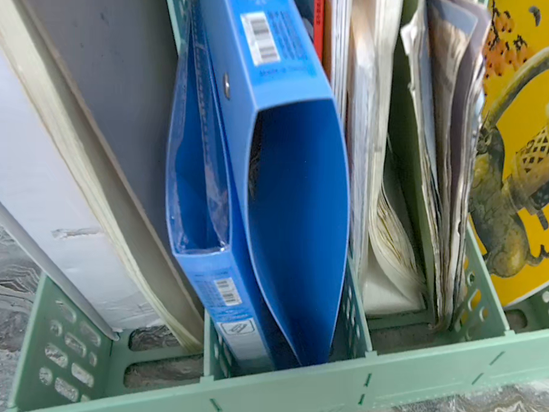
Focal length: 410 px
* **farther from lens, the spot at (540, 378) or the spot at (377, 359):** the spot at (540, 378)
* **the spot at (516, 144) vs the spot at (533, 343) nearer camera:** the spot at (533, 343)
* **nearest pick (the spot at (511, 55), the spot at (303, 58)):** the spot at (303, 58)
* **the spot at (303, 58) → the spot at (540, 378) length:** 28.3 centimeters
* **the spot at (97, 65) distance from viewpoint:** 16.1 centimeters
* **straight-line distance the spot at (97, 65) to the spot at (533, 343):** 23.4 centimeters
* **the spot at (377, 359) ↔ the spot at (511, 55) distance:** 20.8 centimeters
